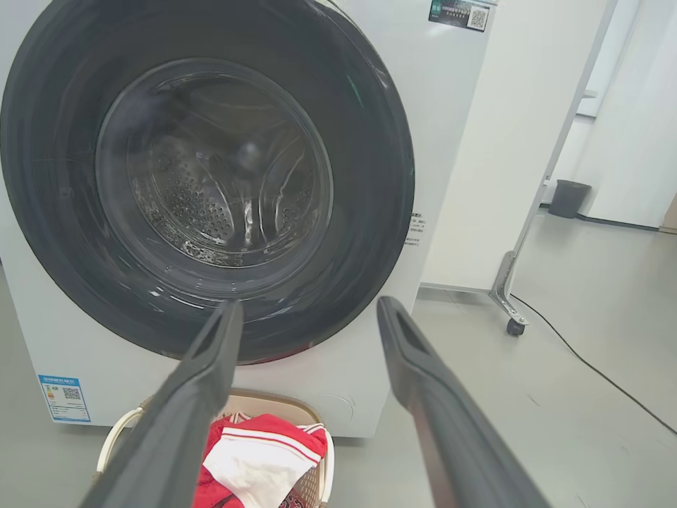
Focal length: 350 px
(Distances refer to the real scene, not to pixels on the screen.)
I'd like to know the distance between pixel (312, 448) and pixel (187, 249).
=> about 300 millimeters
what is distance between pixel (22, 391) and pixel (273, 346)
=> about 417 millimeters
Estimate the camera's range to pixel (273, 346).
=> about 424 millimeters
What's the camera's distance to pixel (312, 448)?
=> about 417 millimeters
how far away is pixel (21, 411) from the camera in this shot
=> about 438 millimeters
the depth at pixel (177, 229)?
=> about 433 millimeters
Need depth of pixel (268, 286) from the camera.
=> about 430 millimeters
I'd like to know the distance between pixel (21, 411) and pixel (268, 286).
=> about 420 millimeters
